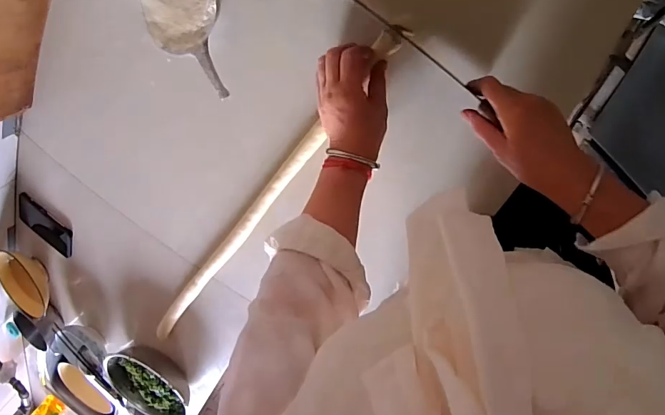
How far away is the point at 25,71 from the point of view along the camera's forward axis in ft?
2.010

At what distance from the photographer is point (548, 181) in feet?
1.193

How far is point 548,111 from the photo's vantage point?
0.357 metres

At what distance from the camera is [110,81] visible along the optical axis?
59.4 cm

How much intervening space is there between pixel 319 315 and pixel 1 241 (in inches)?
34.69

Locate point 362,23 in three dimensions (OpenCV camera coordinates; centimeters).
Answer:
(3.4, -20.7, 46.3)

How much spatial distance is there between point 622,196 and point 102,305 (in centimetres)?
98.2

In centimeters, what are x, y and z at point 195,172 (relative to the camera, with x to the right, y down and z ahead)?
(-19.8, -4.8, 61.2)

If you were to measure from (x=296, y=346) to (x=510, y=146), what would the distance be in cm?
25.1

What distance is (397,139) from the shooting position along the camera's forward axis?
0.491 meters

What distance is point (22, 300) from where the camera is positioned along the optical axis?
86.2 centimetres

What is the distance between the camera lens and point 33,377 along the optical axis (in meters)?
1.273

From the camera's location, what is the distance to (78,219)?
2.500ft

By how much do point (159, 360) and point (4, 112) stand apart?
62.5 cm

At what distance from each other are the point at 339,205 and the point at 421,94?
0.516 ft

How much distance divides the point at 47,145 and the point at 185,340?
470 millimetres

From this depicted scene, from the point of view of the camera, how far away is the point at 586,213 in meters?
0.344

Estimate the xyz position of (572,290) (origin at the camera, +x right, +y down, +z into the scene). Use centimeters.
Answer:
(15.5, 5.8, 25.2)
